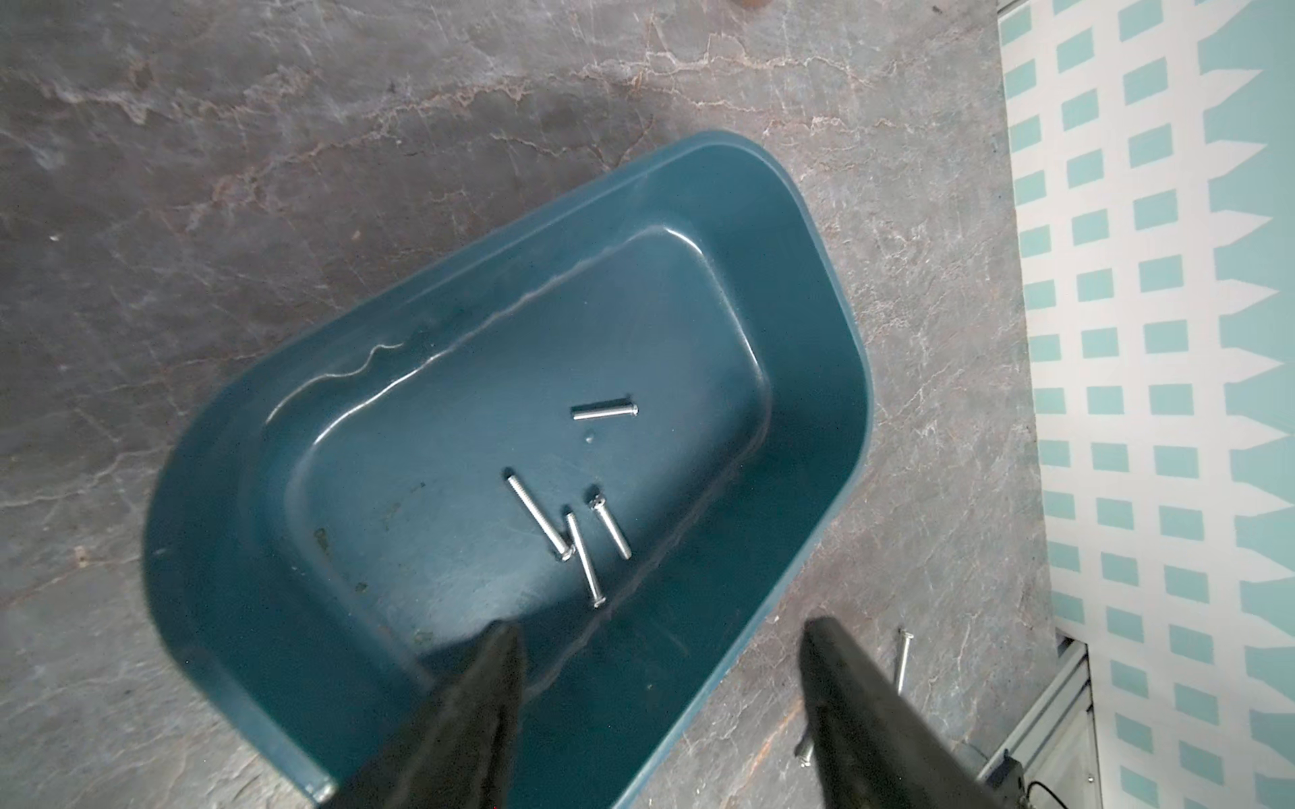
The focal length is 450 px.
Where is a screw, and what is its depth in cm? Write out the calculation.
Location: (600, 501)
Edges: (593, 496), (631, 553)
Apparent size = sqrt((631 - 593)**2 + (553 - 496)**2) = 69 px
Real size ~ 3.3 cm
Distance from the camera = focal length * real size / apparent size = 450 * 3.3 / 69 = 21.5 cm
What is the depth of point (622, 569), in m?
0.216
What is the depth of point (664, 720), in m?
0.158
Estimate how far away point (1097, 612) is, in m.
0.528
